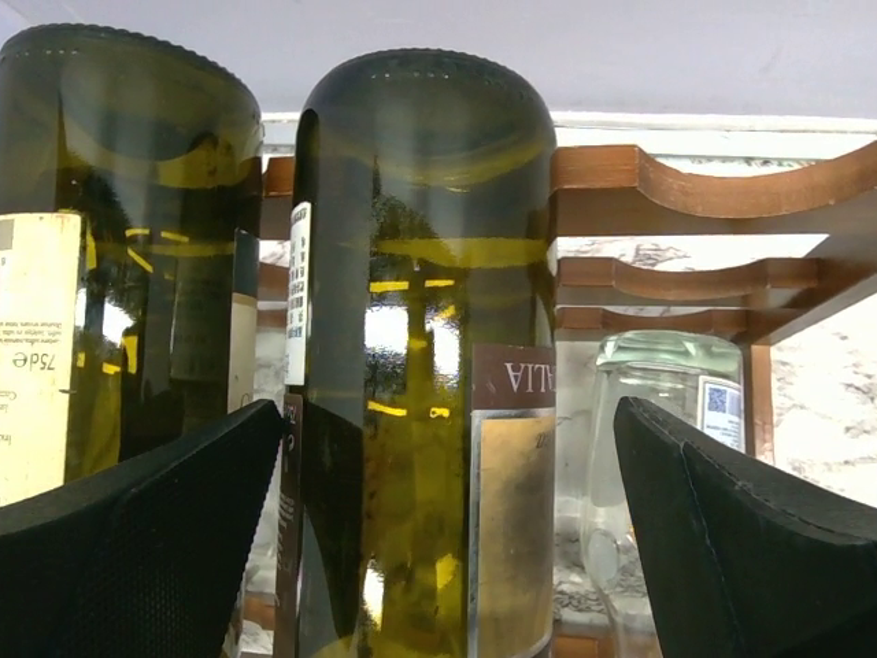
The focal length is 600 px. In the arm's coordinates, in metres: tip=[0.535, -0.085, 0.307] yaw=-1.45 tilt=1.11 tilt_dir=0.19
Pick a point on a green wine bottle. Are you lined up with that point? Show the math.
Green wine bottle: pixel (424, 331)
Where the gripper would land if lowered vertically: (447, 411)
Offset right in the picture ~ -0.003 m
Offset up in the picture ~ 0.016 m
Picture right, in the arm's axes = (cos(yaw), sin(yaw)) = (cos(-1.45), sin(-1.45)) = (0.121, -0.993)
Picture up, in the arm's axes = (-sin(yaw), cos(yaw)) = (0.993, 0.121)
Move = offset right * picture right + offset up * picture up = -0.003 * (0.121, -0.993) + 0.016 * (0.993, 0.121) = (0.016, 0.005) m
Goal = tip + move = (0.535, -0.085) + (0.016, 0.005) = (0.551, -0.080) m
Length of the move = sqrt(0.016**2 + 0.005**2) = 0.017 m
Lined up (within 0.02 m)? 0.017 < 0.02, so yes
